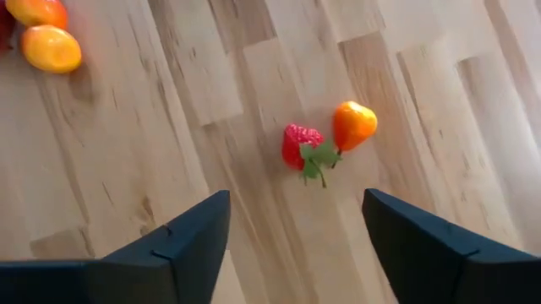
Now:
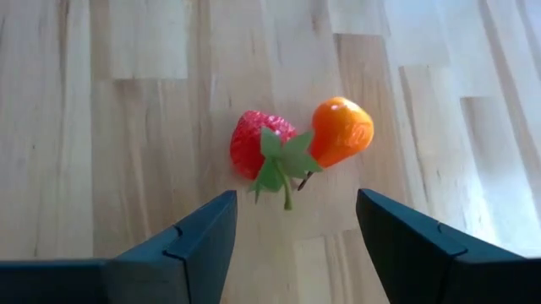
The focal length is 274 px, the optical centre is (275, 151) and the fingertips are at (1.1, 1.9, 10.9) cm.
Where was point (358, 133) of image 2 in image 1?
[366, 126]
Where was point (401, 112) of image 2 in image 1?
[403, 91]
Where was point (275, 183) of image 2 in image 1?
[314, 174]
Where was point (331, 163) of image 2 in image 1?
[352, 147]
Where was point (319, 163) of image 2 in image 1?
[342, 149]
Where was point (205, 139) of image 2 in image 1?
[265, 149]
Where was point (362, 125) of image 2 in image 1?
[367, 120]
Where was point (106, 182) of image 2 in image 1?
[217, 190]
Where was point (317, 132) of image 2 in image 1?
[337, 128]
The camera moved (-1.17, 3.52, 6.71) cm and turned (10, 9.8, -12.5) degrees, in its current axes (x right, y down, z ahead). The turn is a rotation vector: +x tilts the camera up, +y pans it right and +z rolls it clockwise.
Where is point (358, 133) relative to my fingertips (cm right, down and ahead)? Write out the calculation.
Match in image 1: (366, 126)
Lens distortion: small
With the camera's turn undone = (366, 126) rotated by (-10, -9.8, 12.5) degrees = (315, 188)
Shift in y = 188 − 133 = 55 px
Pixels from centre = 188 − 151 = 37 px
Depth = (focal length × move down − pixels from centre × move ahead) ÷ shift = (274 × 3.52 − 37 × 6.71) ÷ 55 = (964.48 − 248.27) ÷ 55 = 716.21 ÷ 55 = 13.0 cm
Right of the camera = (x − centre x) × depth ÷ focal length = (358 − 275) × 13.0 ÷ 274 = 3.9 cm
Down from the camera = (y − centre y) × depth ÷ focal length = (133 − 151) × 13.0 ÷ 274 = -0.9 cm
Offset = (right, down, depth) − fingertips = (3.9, -0.9, 13.0) − (1.1, 1.9, 10.9) = (2.8, -2.8, 2.1) cm
Between the fingers? no
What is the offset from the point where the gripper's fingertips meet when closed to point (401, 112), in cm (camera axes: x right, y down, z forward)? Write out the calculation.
Match in image 1: (403, 91)
Lens distortion: small
With the camera's turn undone = (403, 91) rotated by (-10, -9.8, 12.5) degrees = (353, 164)
Shift in y = 164 − 112 = 52 px
Pixels from centre = 164 − 151 = 13 px
Depth = (focal length × move down − pixels from centre × move ahead) ÷ shift = (274 × 3.52 − 13 × 6.71) ÷ 52 = (964.48 − 87.23) ÷ 52 = 877.25 ÷ 52 = 16.9 cm
Right of the camera = (x − centre x) × depth ÷ focal length = (401 − 275) × 16.9 ÷ 274 = 7.8 cm
Down from the camera = (y − centre y) × depth ÷ focal length = (112 − 151) × 16.9 ÷ 274 = -2.4 cm
Offset = (right, down, depth) − fingertips = (7.8, -2.4, 16.9) − (1.1, 1.9, 10.9) = (6.7, -4.3, 6.0) cm
Between the fingers? no
